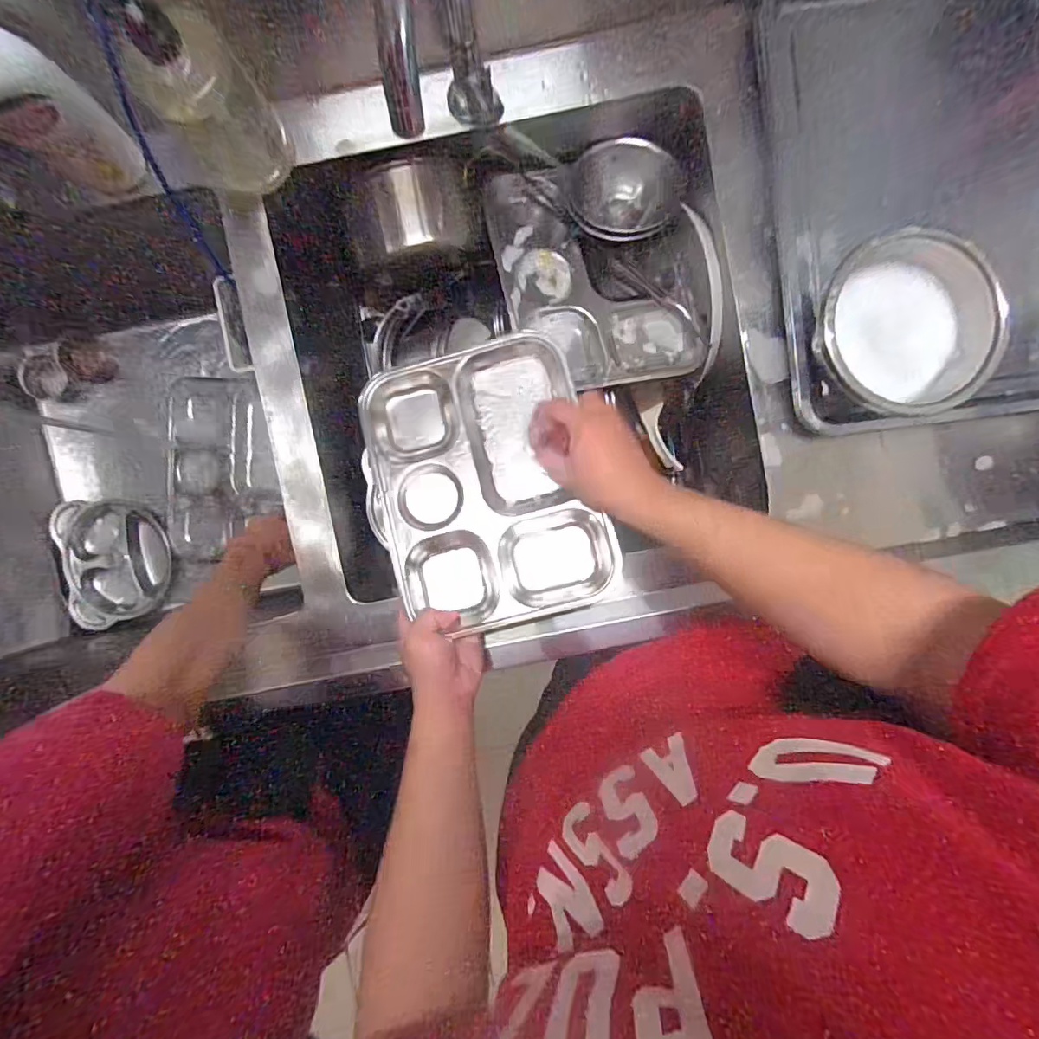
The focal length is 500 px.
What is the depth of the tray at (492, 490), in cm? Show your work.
Endpoints: (443, 355), (521, 623)
Real span ≈ 30.4 cm
Span in the image = sqrt((521 - 443)^2 + (623 - 355)^2) = 279 px
Depth = focal length * real span / span in the image = 500 * 30.4 / 279 = 54.5 cm
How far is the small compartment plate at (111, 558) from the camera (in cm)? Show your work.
Endpoints: (107, 501), (107, 631)
Real span ≈ 21.8 cm
Span in the image = 631 - 501 = 130 px
Depth = focal length * real span / span in the image = 500 * 21.8 / 130 = 83.8 cm
